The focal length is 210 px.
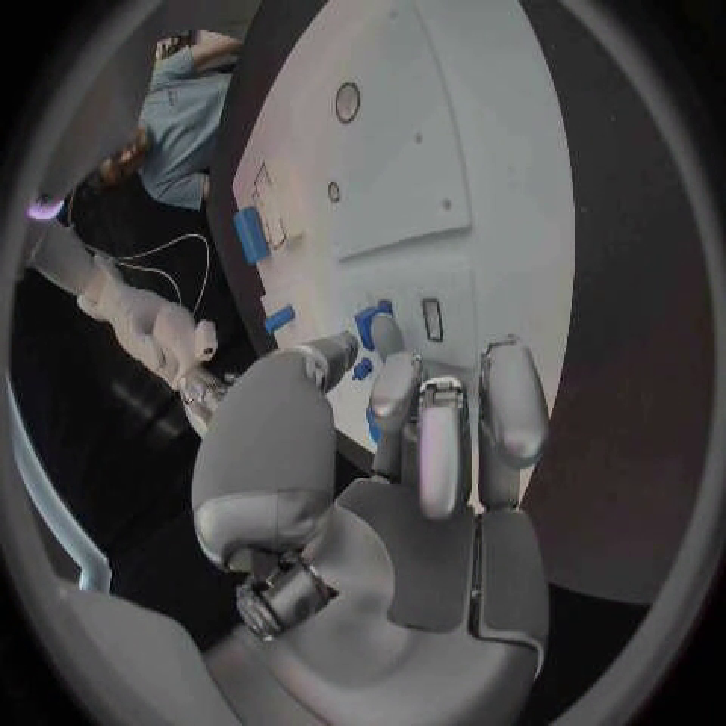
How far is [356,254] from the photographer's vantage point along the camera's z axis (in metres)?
0.150

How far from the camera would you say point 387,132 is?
0.084 m

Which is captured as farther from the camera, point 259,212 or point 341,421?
point 341,421

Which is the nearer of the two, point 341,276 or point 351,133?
point 351,133

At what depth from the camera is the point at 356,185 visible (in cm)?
11.4

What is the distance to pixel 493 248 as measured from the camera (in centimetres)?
8.6

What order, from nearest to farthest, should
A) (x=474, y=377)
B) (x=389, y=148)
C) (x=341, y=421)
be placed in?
1. (x=389, y=148)
2. (x=474, y=377)
3. (x=341, y=421)

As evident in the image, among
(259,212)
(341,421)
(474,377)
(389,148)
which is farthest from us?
(341,421)

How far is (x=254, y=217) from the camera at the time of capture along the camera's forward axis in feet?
0.715

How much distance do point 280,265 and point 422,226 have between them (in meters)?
0.205

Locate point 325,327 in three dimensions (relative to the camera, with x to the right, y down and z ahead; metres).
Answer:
(-0.044, -0.031, 0.223)

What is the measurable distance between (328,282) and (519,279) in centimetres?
15.5

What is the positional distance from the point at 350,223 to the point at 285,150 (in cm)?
10.1

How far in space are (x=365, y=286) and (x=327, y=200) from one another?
0.062 metres

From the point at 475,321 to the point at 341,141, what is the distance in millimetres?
126

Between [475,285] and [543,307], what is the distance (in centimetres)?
3.9

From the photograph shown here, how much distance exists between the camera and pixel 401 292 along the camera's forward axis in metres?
0.132

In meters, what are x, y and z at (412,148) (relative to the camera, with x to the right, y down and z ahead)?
(0.024, -0.088, 0.082)

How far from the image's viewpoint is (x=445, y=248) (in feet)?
0.343

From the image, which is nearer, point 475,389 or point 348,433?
point 475,389

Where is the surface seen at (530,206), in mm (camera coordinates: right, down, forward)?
(75, -57, 65)

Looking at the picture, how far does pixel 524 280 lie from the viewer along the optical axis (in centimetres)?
8.1

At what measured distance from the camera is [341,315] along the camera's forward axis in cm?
19.3
